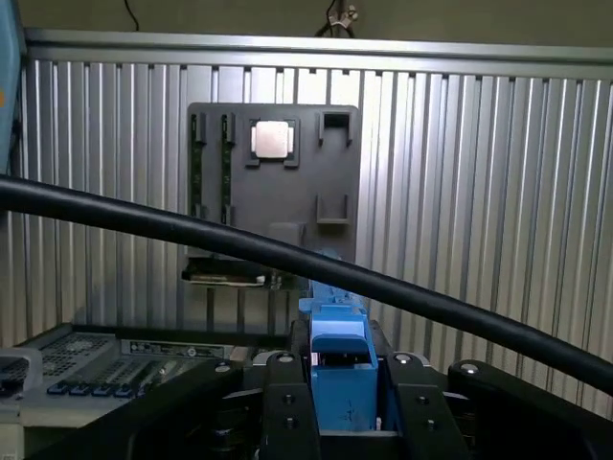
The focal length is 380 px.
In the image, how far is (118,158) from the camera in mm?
470

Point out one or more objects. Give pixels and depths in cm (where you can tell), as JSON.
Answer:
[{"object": "blue strip", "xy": [9, 96]}, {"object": "cable", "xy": [144, 225]}, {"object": "holder", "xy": [287, 195], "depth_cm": 45.8}]

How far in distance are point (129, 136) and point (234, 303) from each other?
9.69 inches

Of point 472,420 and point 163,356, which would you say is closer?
point 472,420

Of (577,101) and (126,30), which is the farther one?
(126,30)

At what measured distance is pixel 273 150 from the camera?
0.443 m

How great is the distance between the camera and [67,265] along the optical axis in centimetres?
47.9

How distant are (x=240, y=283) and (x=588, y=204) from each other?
432mm

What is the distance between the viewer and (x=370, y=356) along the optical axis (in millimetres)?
116

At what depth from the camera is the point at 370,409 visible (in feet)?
0.370

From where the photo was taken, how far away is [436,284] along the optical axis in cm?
47.1

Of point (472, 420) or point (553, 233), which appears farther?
point (553, 233)

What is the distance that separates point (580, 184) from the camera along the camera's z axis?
0.460m

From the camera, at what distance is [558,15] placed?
1303 mm

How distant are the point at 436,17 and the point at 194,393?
1.529 m

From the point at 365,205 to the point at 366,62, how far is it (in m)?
0.173

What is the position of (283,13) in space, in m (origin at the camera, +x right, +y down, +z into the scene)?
(-0.077, -0.758, 1.286)

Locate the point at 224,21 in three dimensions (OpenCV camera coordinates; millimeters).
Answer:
(-282, -733, 1289)
